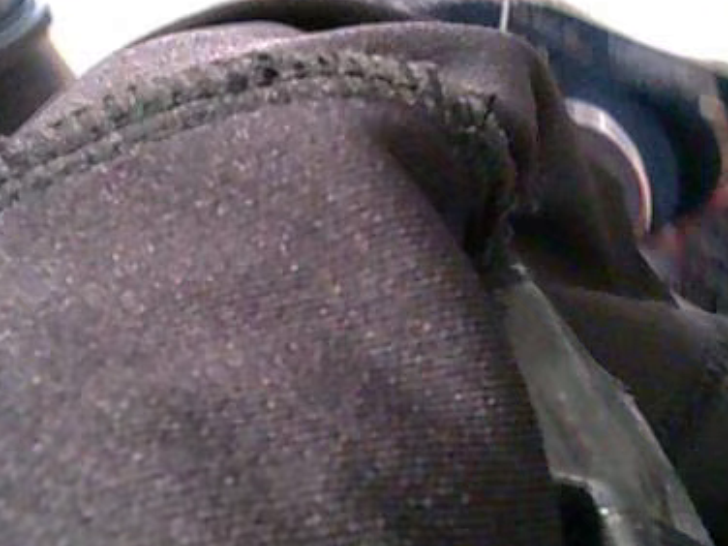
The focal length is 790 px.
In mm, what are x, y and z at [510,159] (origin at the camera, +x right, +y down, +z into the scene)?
(14, -11, 76)

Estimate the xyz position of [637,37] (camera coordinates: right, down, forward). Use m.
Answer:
(0.061, -0.053, 0.177)

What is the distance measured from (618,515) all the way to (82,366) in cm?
4.3

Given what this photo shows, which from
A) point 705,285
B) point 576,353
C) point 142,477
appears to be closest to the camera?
point 142,477

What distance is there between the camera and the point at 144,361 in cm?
5.4

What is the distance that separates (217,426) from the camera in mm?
53

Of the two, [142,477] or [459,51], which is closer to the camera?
[142,477]

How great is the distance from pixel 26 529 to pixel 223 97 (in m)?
0.04

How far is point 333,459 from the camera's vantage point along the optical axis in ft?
0.17

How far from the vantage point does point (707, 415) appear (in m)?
0.11

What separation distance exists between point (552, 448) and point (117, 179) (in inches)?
1.63

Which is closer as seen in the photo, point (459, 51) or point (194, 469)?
point (194, 469)

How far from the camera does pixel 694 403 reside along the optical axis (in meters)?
0.11

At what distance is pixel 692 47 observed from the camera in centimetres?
16.9

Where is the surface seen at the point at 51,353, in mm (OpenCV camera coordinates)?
(-23, 6, 54)

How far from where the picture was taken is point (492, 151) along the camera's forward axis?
0.07m

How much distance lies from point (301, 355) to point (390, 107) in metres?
0.02

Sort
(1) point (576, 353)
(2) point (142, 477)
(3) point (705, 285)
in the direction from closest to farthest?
(2) point (142, 477)
(1) point (576, 353)
(3) point (705, 285)

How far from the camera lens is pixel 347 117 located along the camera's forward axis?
61 mm

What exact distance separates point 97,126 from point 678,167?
0.563 feet

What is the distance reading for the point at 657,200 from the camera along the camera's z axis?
0.21 metres

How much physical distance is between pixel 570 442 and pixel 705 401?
5.8 cm

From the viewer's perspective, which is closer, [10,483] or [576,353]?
[10,483]
